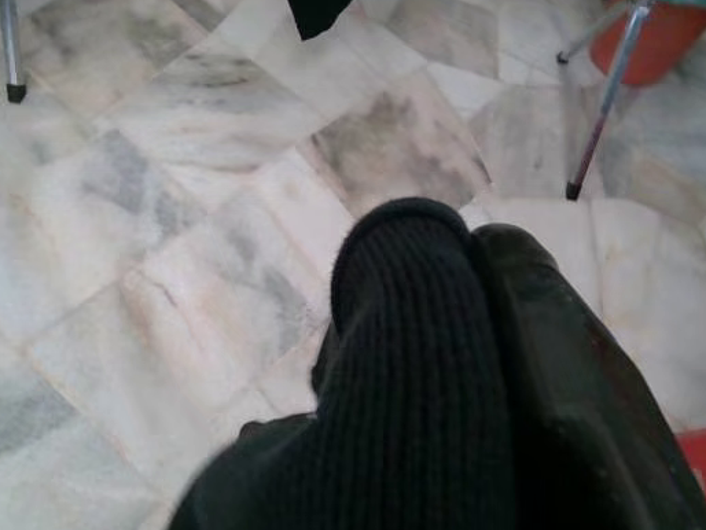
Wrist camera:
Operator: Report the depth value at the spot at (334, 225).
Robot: Approximately 91.3 centimeters.
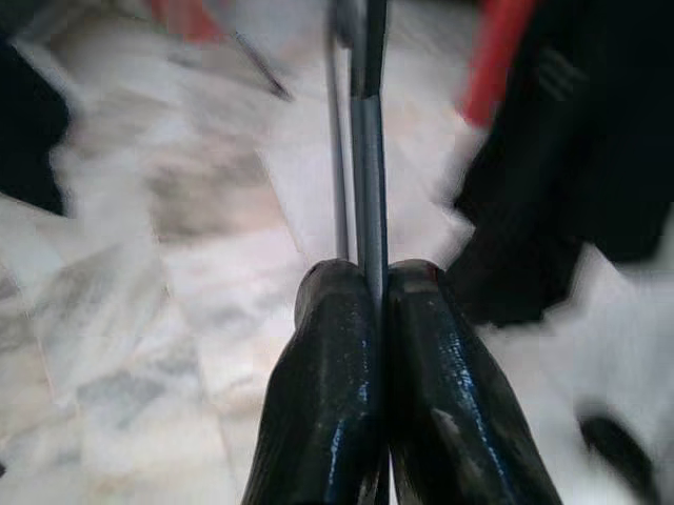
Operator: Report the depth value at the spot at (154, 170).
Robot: Approximately 103.8 centimeters.
